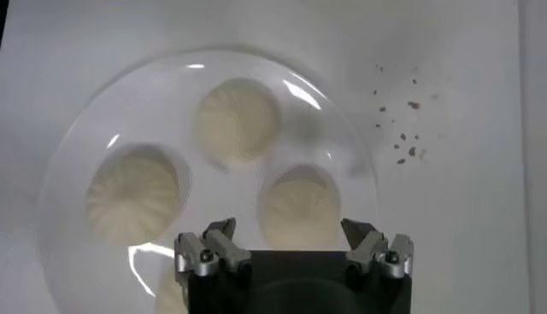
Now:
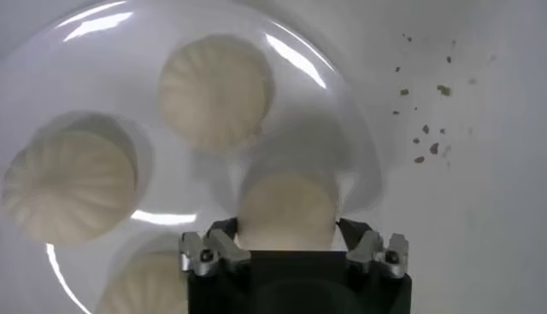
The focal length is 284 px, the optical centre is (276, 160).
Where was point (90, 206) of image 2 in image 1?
[151, 211]
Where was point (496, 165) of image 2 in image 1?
[464, 161]
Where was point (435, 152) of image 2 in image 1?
[413, 154]
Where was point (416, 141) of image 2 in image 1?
[396, 146]
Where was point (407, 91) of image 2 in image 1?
[384, 108]
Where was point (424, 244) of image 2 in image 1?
[414, 231]
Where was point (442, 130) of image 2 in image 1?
[416, 137]
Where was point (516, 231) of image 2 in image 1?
[490, 214]
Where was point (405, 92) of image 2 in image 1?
[383, 109]
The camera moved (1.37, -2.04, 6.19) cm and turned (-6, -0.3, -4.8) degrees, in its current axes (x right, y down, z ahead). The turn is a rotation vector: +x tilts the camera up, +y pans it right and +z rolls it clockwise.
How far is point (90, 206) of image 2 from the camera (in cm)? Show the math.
Match in image 1: (151, 211)
Lens distortion: small
Corrected for the turn = (151, 211) rotated by (6, 0.3, 4.8) degrees = (152, 170)
Shift in x = 152 - 90 = 62 px
Pixels from centre = 152 - 276 = -124 px
Depth = (focal length × move right - pixels from centre × move ahead) / shift = (284 × 1.37 - (-124) × 6.19) / 62 = (389.08 - (-767.56)) / 62 = 1156.64 / 62 = 18.7 cm
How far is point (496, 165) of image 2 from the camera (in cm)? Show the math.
Match in image 1: (464, 161)
Lens distortion: small
Corrected for the turn = (464, 161) rotated by (6, 0.3, 4.8) degrees = (467, 147)
Shift in x = 467 - 496 = -29 px
Pixels from centre = 467 - 276 = 191 px
Depth = (focal length × move right - pixels from centre × move ahead) / shift = (284 × 1.37 - 191 × 6.19) / (-29) = (389.08 - 1182.29) / (-29) = -793.21 / (-29) = 27.4 cm
